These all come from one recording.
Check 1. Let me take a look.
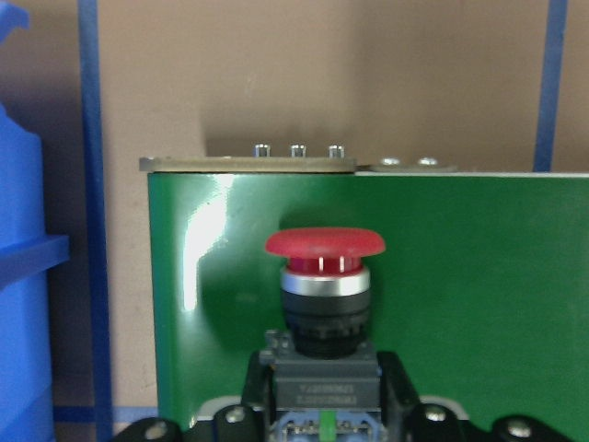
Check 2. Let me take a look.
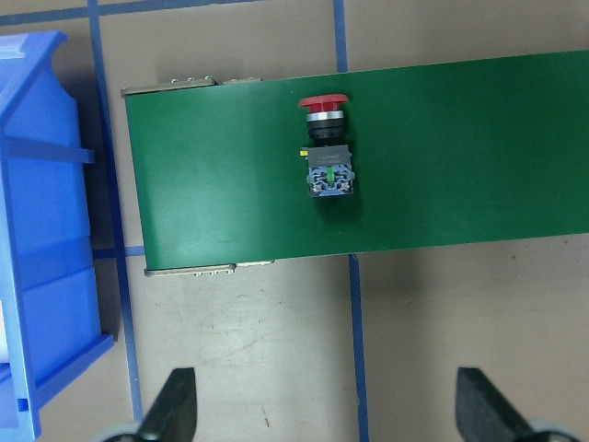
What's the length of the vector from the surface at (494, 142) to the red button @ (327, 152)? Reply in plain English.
Approximately 0.139 meters.
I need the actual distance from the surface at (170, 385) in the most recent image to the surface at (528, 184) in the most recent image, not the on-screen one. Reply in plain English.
It's about 0.331 meters.
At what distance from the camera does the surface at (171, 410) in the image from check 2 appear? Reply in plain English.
Estimated at 0.117 meters.
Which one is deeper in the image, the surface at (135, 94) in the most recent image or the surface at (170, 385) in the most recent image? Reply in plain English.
The surface at (135, 94) in the most recent image sits farther back.
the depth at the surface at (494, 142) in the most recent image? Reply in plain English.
Roughly 0.351 meters.
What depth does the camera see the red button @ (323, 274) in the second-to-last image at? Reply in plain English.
Somewhere near 0.130 meters.
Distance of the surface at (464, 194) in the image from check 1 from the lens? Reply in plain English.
That's 0.161 meters.
